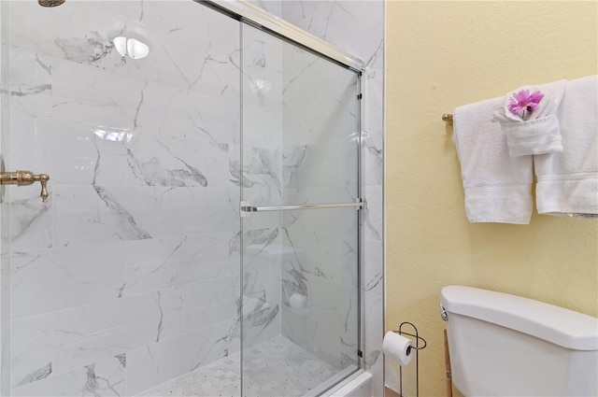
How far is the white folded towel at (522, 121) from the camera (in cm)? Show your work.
Edges: (528, 85), (528, 155)
True size ≈ 20.3 cm
Size in the image = 155 - 85 = 70 px
Focal length ≈ 300 px
Distance from the camera = focal length · true size / size in the image = 300 · 20.3 / 70 = 87.0 cm
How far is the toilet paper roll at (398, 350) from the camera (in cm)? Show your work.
Edges: (383, 341), (413, 356)
True size ≈ 12.6 cm
Size in the image = √((413 - 383)² + (356 - 341)²) = 34 px
Distance from the camera = focal length · true size / size in the image = 300 · 12.6 / 34 = 111.2 cm
